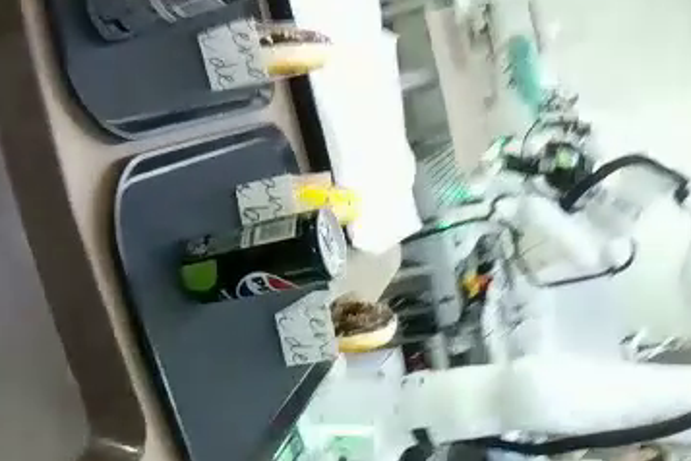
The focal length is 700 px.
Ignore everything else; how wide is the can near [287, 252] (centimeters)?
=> Around 4.9 centimeters
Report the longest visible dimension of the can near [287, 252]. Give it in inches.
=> Around 4.9 inches
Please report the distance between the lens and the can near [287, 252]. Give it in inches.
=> Around 18.6 inches
